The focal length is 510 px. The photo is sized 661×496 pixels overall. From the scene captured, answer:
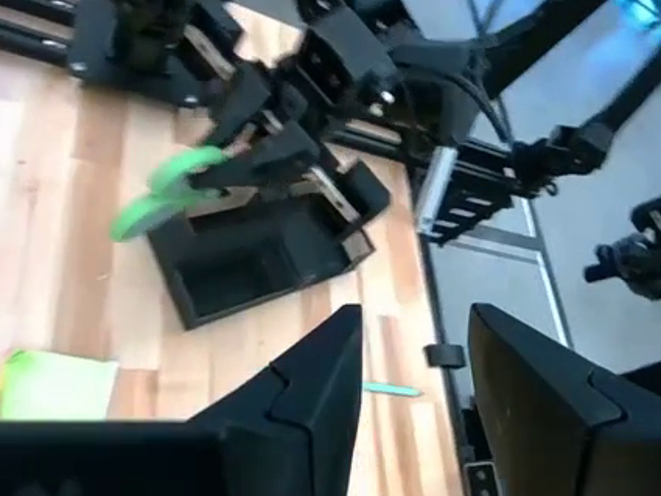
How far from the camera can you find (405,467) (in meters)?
0.515

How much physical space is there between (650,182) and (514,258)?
157.7cm

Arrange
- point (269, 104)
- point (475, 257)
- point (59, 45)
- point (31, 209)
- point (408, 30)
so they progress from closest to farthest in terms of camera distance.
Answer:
point (269, 104) < point (408, 30) < point (31, 209) < point (59, 45) < point (475, 257)

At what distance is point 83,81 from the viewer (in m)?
0.522

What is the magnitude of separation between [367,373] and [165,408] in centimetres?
20.8

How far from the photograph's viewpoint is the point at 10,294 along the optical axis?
0.411 m

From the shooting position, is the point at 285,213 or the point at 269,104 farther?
the point at 285,213

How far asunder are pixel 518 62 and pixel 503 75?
0.88 inches

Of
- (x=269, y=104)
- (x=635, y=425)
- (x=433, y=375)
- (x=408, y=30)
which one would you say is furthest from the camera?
(x=433, y=375)

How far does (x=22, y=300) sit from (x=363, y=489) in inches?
13.36

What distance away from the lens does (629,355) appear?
2.092 m

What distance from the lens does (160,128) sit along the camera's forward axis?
0.543m

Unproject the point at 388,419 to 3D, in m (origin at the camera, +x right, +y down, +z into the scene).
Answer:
(0.062, 0.181, 0.530)

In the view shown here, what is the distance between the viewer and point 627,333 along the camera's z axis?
2.154 metres

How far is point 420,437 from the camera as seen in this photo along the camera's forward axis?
54.0 centimetres

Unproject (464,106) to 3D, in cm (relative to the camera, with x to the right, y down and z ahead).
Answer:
(10.3, -10.8, 37.6)

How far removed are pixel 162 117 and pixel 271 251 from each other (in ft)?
0.606

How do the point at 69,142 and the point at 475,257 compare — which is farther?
the point at 475,257

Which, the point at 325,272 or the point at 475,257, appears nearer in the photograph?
the point at 325,272

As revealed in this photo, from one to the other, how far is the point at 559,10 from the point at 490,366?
53.6 cm

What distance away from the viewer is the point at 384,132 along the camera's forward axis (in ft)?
2.330

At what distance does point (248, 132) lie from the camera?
358 mm

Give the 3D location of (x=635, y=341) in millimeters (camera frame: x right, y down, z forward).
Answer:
(1377, 423, 2156)
